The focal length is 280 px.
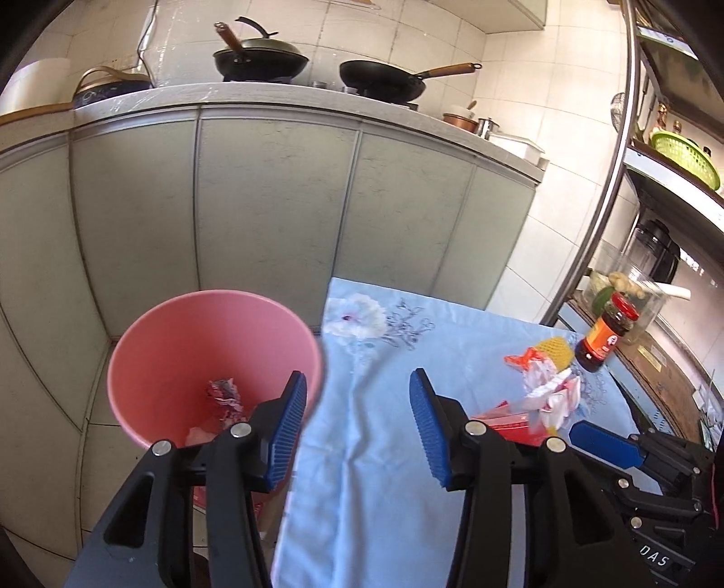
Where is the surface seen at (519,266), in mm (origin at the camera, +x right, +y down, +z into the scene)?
(676, -170, 1040)

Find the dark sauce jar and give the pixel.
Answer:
(607, 333)

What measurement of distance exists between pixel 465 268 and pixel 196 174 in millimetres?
951

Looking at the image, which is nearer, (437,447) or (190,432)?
(437,447)

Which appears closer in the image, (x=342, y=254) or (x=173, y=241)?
(x=173, y=241)

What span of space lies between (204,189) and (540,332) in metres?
0.77

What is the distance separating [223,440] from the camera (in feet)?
0.23

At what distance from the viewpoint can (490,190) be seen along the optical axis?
83.5cm

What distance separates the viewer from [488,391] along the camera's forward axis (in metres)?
0.29

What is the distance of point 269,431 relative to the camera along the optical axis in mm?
78

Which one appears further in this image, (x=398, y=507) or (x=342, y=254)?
(x=342, y=254)

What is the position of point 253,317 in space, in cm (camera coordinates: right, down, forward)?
(-13.4, 1.4, 33.1)

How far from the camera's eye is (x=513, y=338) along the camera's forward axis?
14.91 inches

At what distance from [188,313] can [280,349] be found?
129 millimetres

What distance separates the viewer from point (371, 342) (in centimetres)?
30.5

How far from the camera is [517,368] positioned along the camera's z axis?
0.33 meters

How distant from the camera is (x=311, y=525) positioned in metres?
0.14

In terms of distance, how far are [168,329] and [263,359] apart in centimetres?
13.3
